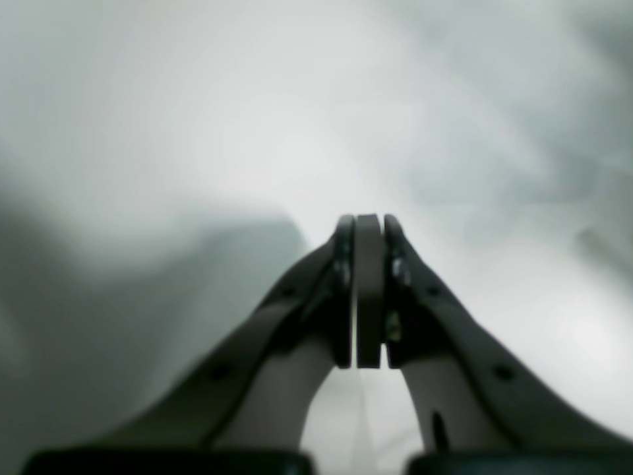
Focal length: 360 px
Prompt: Report the depth value at point column 310, row 111. Tell me briefly.
Response: Roughly 164 mm from the viewpoint.

Prompt: I need to know: is point column 362, row 394 nearer the camera than point column 103, row 244 is? (yes/no)
Response: Yes.

Prompt: Estimate depth: point column 285, row 100. Tell me briefly.
Response: Estimated at 167 mm.

Prompt: Quick one: depth of point column 211, row 276? Tell me briefly.
Response: Estimated at 169 mm.

Prompt: What is the depth value of point column 613, row 304? Tell me briefly.
Response: I'd estimate 134 mm.

Prompt: What's the depth to point column 623, row 55? Tell me briefly.
Response: Its depth is about 138 mm.

Prompt: What distance is there between point column 103, row 244 and point column 362, row 394? Tell me briefly.
Response: I'd say 137 mm.

